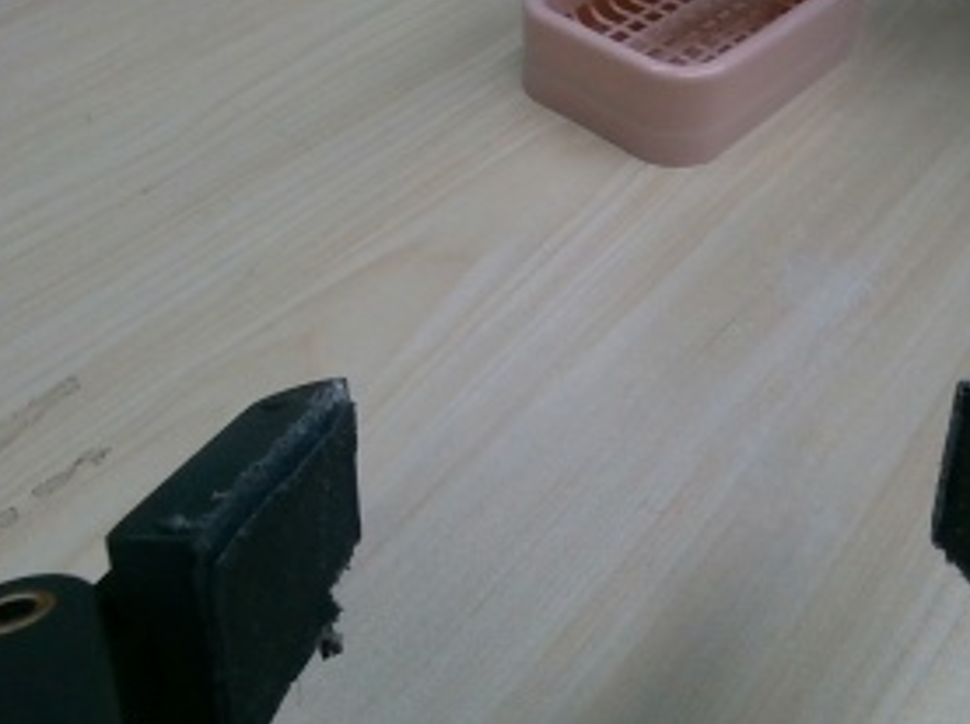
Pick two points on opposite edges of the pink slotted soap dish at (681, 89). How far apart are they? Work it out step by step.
Physical span ≈ 12.1 cm
Opposite edges: (527, 59), (838, 59)
Span in pixels = 838 - 527 = 311 px
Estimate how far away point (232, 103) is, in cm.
28.4
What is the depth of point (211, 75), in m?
0.295
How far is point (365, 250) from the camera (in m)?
0.240
